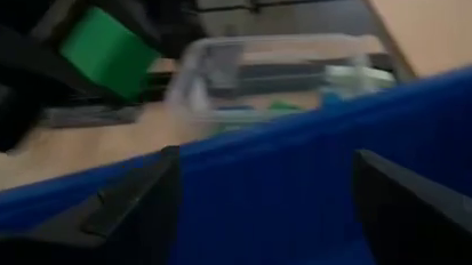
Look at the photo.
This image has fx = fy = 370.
What's the lateral misalignment of the green block at (111, 55) relative to the jaws?
1: right 7 cm
2: left 7 cm
2
Robot self-check: advance 10 cm in gripper direction; still short of the green block at (111, 55)?
1: Yes
2: No
2
wrist cam says up or down from the gripper's centerline for the green block at (111, 55)?
1: down
2: up
2
